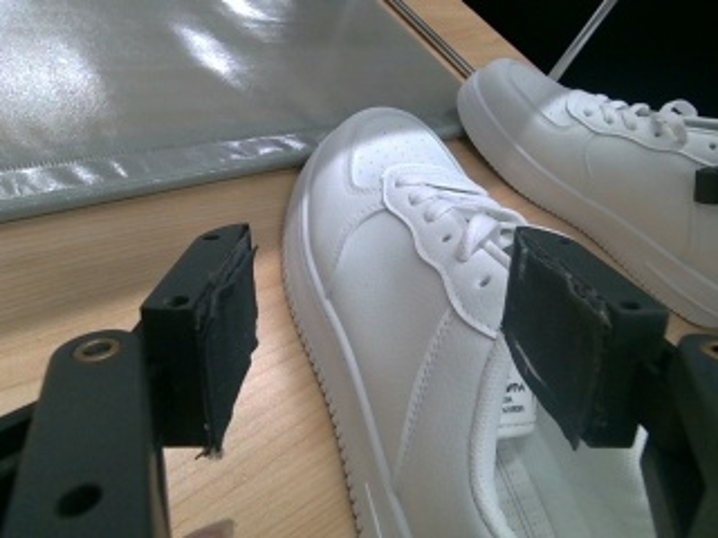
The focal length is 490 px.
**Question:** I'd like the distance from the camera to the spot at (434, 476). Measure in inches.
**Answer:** 5.9in

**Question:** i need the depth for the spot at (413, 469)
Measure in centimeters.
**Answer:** 15.7cm

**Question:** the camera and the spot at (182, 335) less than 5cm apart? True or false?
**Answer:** False

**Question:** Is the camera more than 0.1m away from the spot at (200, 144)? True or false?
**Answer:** True

